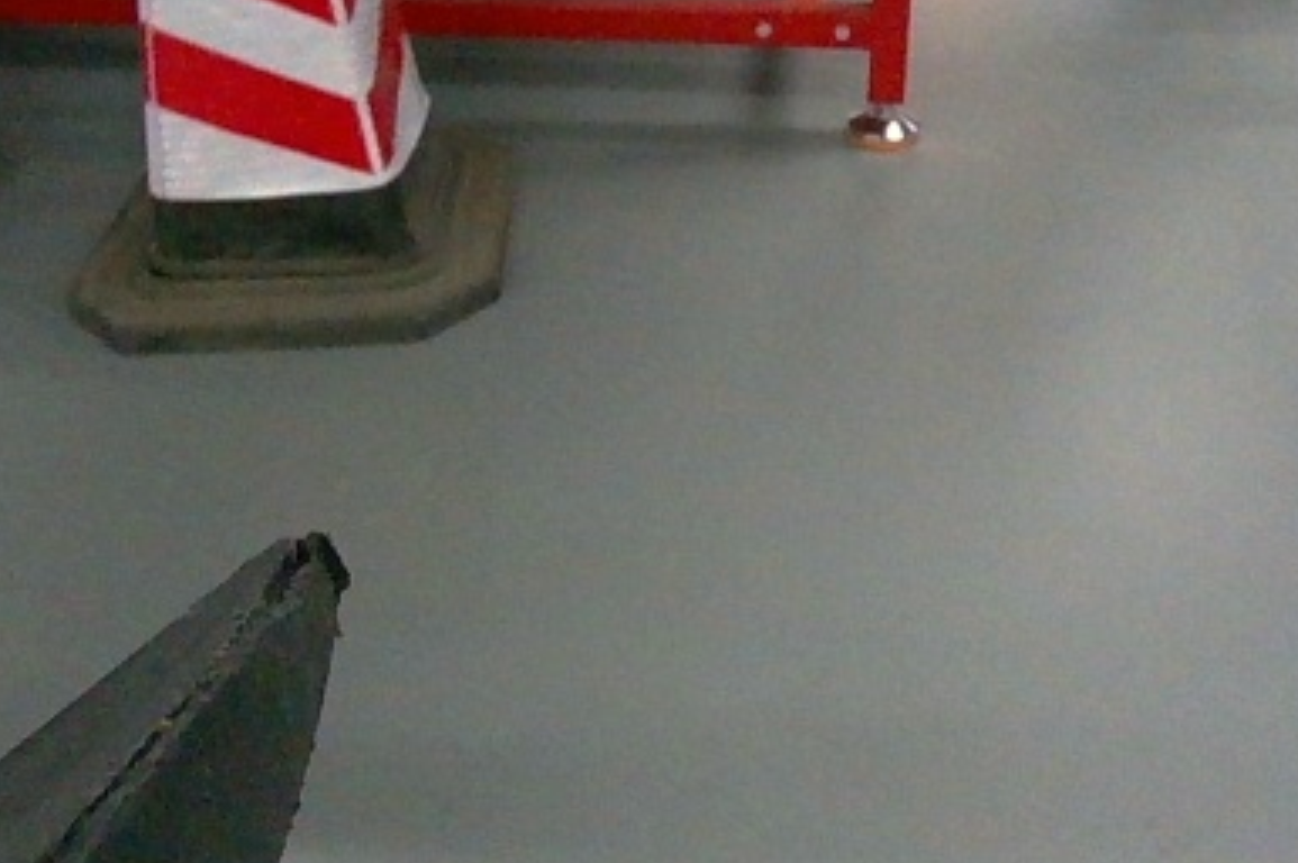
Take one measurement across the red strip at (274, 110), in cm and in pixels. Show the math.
Actual size ≈ 18.0 cm
Opposite edges: (150, 66), (366, 144)
Apparent size = √((366 - 150)² + (144 - 66)²) = 230 px
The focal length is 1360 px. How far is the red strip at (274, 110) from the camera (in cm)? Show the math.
Distance from the camera = focal length · actual size / apparent size = 1360 · 18.0 / 230 = 106.4 cm
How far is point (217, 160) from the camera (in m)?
1.132
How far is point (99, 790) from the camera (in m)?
0.075
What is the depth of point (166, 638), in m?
0.089
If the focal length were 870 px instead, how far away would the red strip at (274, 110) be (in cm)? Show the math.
Distance from the camera = focal length · actual size / apparent size = 870 · 18.0 / 230 = 68.1 cm
